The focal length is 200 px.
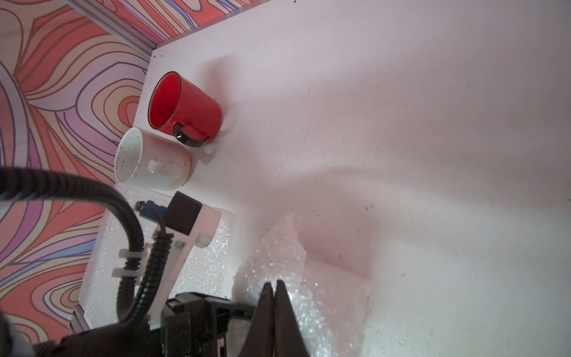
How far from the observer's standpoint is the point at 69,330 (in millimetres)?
535

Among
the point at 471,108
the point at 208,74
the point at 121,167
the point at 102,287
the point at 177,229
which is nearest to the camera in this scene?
the point at 177,229

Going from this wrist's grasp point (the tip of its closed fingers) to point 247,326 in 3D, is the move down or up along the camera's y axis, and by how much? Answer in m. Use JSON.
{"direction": "down", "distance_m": 0.068}

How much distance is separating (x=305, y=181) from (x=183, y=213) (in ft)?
0.480

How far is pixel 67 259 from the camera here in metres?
0.526

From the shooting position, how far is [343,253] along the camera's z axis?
217 millimetres

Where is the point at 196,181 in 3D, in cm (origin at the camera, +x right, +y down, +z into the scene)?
(-14.9, 0.5, 36.6)

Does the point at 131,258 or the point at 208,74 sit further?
the point at 208,74

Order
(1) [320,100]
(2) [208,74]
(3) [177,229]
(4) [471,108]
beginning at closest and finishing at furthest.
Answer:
(3) [177,229] → (4) [471,108] → (1) [320,100] → (2) [208,74]

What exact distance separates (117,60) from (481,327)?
0.830m

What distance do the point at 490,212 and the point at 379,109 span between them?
0.434 ft

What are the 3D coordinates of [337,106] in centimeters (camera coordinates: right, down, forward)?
(7.5, -8.5, 25.3)

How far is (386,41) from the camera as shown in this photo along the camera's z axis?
237mm

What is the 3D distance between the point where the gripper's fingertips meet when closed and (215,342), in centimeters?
8.9

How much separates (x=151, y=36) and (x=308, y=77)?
0.552m

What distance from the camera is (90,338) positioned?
0.417 ft

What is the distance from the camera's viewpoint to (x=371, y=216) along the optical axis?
0.210 m

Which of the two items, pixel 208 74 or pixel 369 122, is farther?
pixel 208 74

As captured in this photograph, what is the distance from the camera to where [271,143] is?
294 millimetres

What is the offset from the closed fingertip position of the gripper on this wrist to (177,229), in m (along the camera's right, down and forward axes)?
(-0.082, -0.012, 0.067)

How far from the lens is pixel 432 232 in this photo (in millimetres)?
182

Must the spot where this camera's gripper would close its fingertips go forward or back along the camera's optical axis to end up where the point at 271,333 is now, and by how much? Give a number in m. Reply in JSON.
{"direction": "back", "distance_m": 0.028}

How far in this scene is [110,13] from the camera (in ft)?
1.703

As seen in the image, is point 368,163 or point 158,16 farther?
point 158,16

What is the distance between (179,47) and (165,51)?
0.061 metres

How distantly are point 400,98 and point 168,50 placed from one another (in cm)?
57.1

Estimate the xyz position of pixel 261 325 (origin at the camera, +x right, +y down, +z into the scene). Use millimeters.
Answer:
(-5, 47, 68)
